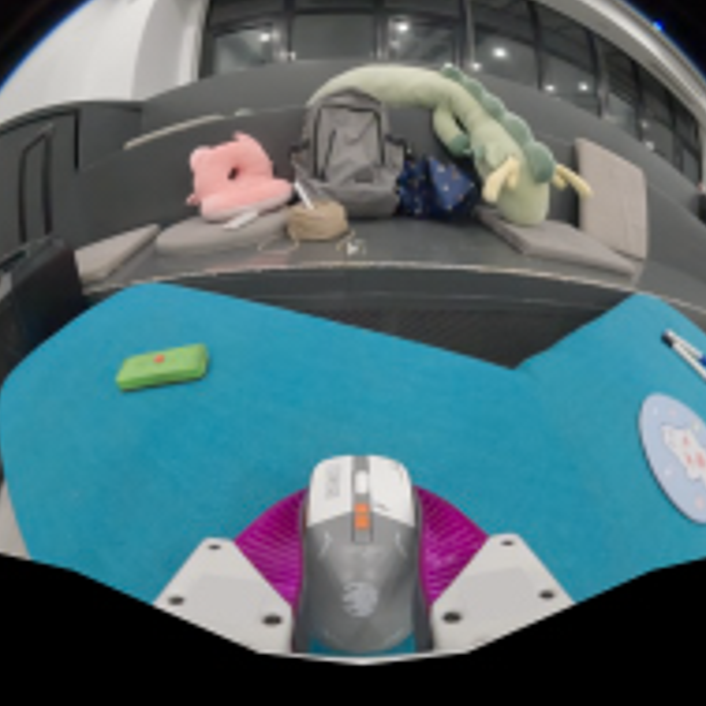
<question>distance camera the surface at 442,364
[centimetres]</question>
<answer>34.5 centimetres</answer>
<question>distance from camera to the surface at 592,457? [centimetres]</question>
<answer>22.2 centimetres</answer>
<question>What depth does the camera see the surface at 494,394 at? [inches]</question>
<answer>11.8 inches</answer>
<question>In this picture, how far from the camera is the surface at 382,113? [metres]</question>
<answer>0.796 metres</answer>
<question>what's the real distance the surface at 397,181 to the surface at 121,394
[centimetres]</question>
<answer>91.4 centimetres</answer>
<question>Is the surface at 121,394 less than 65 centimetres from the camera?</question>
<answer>yes</answer>
